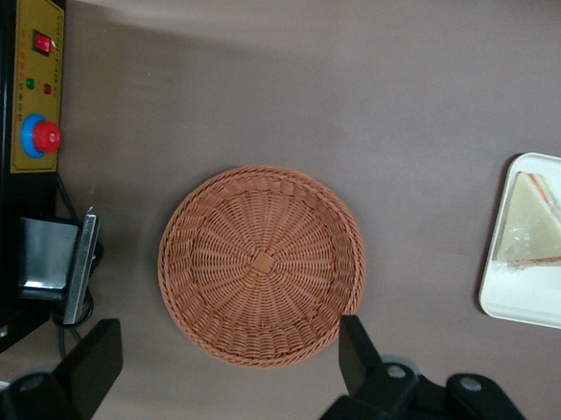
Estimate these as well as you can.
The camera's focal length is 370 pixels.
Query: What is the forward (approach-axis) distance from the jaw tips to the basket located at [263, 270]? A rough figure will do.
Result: 39 cm or so.
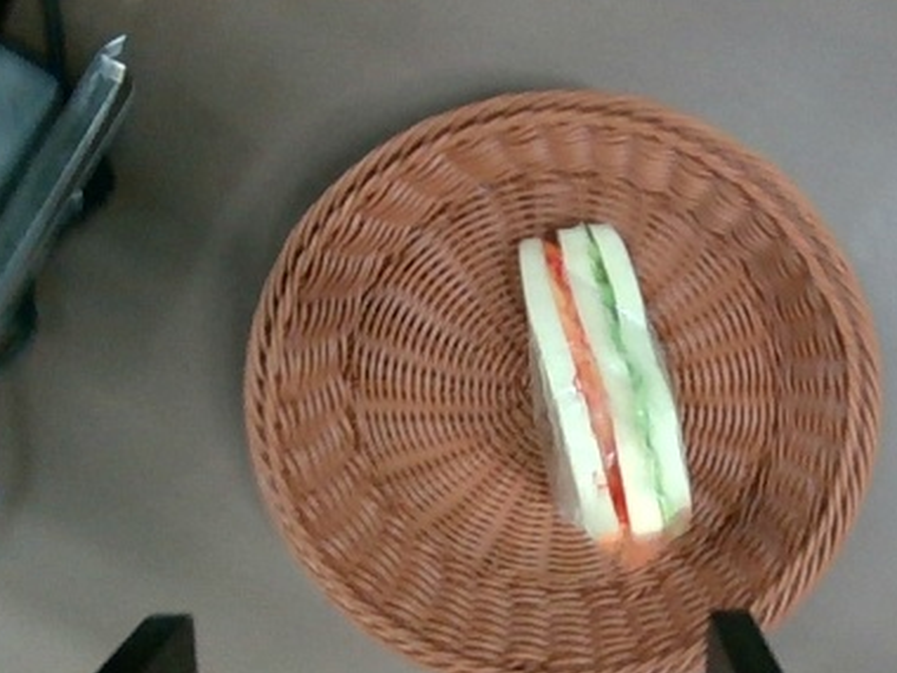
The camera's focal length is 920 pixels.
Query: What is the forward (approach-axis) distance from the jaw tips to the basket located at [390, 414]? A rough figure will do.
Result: 30 cm or so.
